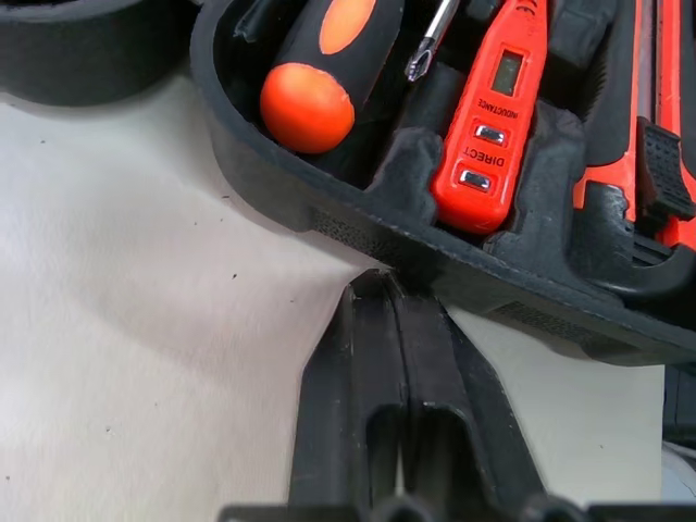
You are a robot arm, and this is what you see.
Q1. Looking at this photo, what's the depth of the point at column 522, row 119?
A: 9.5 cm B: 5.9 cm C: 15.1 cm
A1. A

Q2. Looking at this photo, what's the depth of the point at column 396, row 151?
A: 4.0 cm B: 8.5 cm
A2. B

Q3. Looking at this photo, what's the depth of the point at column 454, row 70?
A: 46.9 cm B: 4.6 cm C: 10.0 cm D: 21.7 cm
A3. C

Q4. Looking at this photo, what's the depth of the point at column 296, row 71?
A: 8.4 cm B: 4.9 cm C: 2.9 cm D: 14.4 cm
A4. A

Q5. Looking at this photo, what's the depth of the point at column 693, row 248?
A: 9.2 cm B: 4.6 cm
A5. A

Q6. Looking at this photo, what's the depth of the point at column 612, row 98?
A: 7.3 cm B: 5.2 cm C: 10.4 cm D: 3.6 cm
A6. C

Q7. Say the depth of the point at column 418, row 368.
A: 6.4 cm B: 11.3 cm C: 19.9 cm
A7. A

